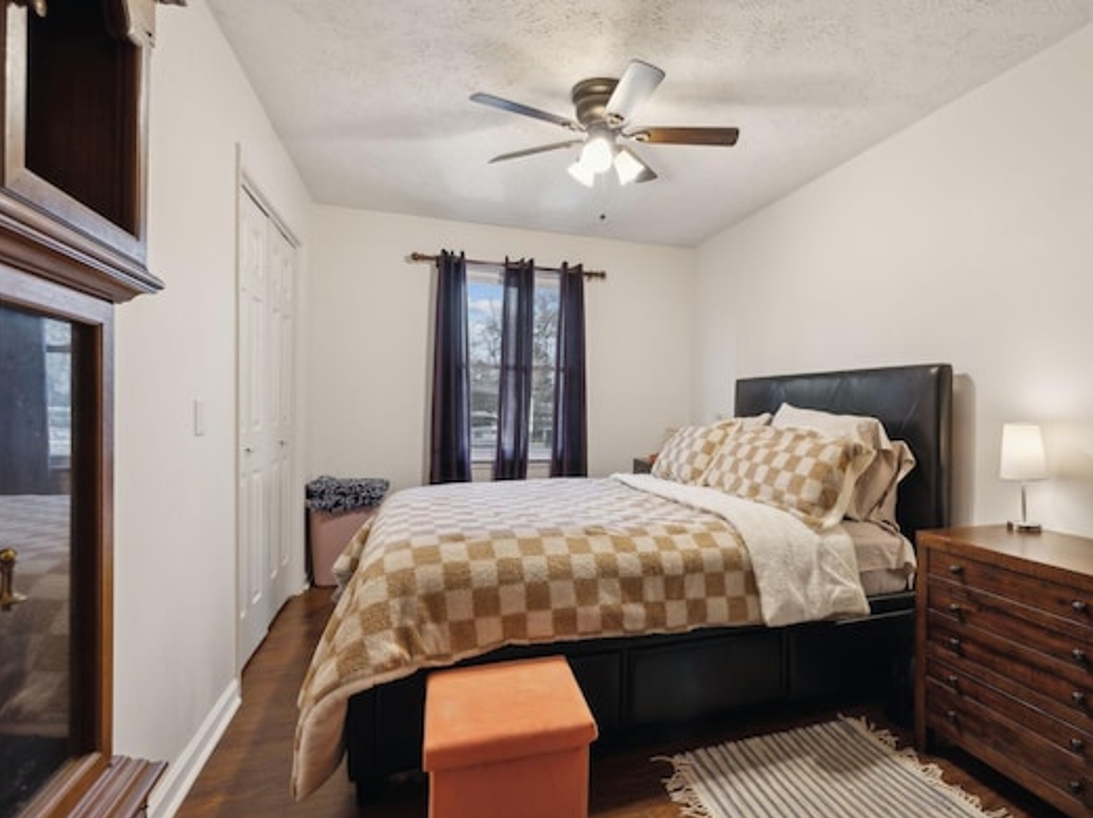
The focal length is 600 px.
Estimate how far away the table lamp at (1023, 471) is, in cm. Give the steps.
Edge pixels: (1023, 422), (1023, 532)
Physical span ≈ 38.1 cm
Span in the image = 532 - 422 = 110 px
Depth = focal length * physical span / span in the image = 600 * 38.1 / 110 = 207.8 cm
